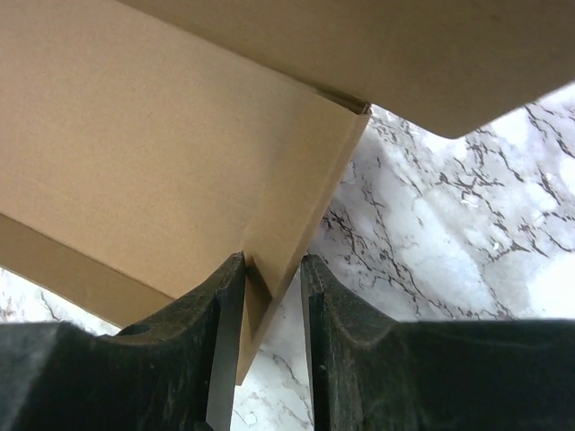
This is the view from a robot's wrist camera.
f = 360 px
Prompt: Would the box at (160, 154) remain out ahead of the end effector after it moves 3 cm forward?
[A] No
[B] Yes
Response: B

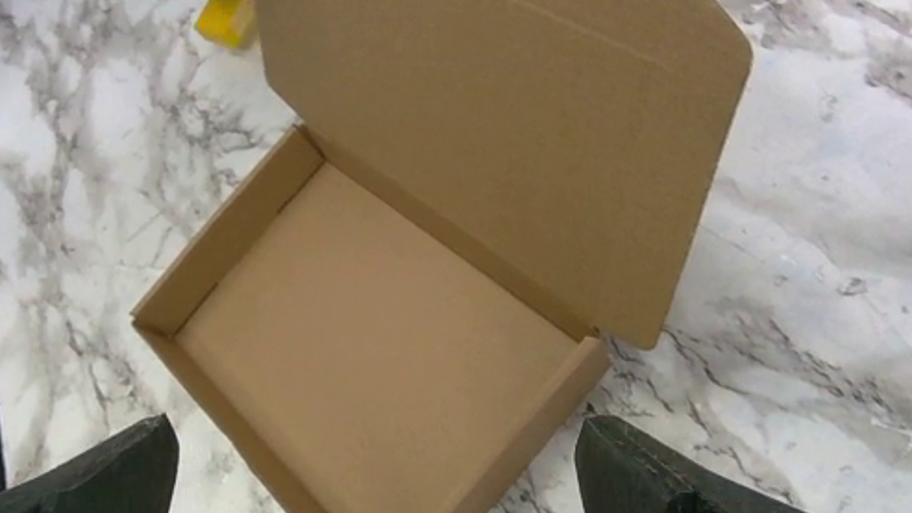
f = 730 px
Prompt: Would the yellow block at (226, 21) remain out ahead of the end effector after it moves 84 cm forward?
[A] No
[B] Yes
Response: A

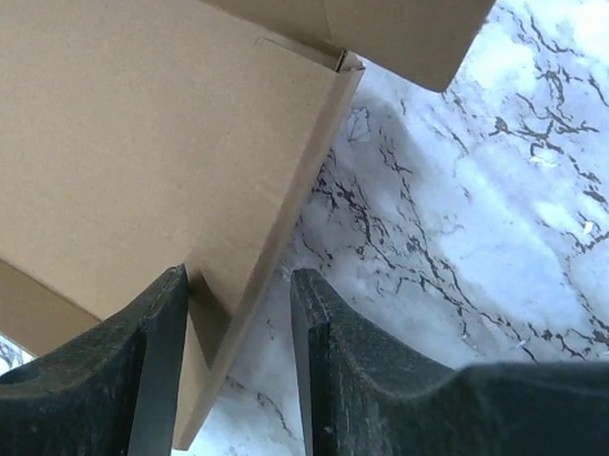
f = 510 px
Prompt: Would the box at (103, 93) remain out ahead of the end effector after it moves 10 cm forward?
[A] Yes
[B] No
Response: B

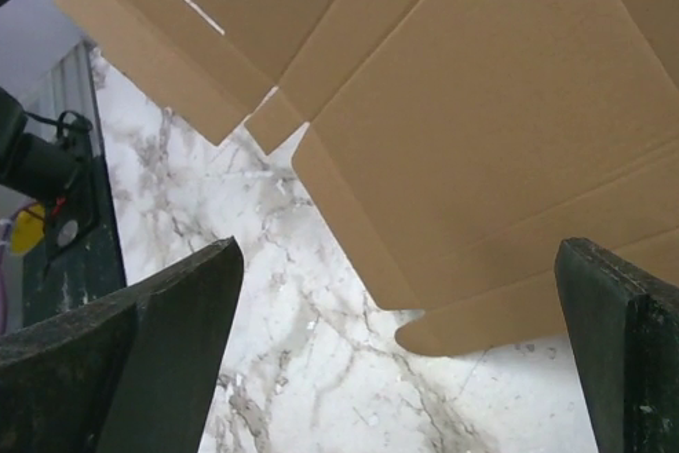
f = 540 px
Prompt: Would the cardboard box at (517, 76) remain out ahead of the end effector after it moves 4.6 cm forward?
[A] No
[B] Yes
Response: B

